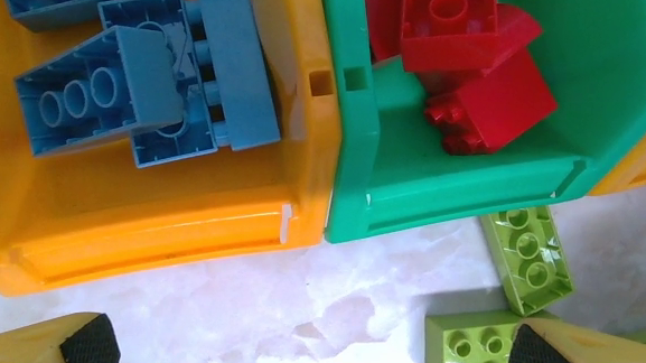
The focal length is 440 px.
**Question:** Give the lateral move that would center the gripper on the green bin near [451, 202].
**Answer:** 2.3 inches right

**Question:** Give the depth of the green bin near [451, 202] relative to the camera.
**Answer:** 7.1 inches

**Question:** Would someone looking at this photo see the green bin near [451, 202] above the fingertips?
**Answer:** yes

